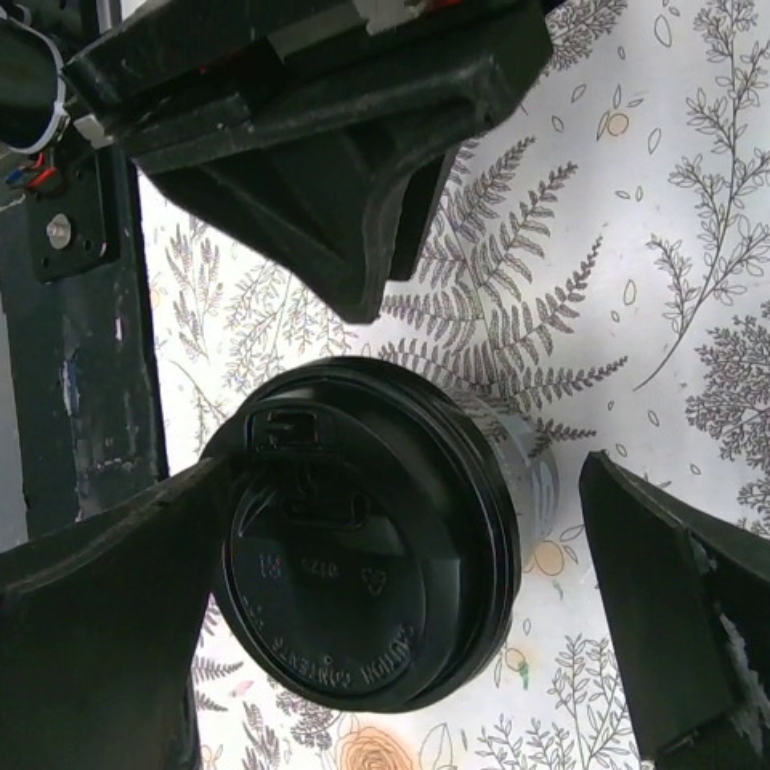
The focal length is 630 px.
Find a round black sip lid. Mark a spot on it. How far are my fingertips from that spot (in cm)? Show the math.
Where the fingertips would meet: pixel (405, 473), depth ≈ 14.9 cm
Round black sip lid: pixel (369, 578), depth ≈ 14.2 cm
Forward = object depth - fingertip depth = 14.2 - 14.9 = -0.7 cm
Right of the fingertips ≈ -0.8 cm
Down from the fingertips ≈ 2.3 cm
Distance = √(forward² + right² + down²) = √((-0.7)² + (-0.8)² + 2.3²) = 2.5 cm
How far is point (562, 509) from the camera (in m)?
0.230
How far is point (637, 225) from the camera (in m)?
0.215
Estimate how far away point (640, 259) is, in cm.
21.5
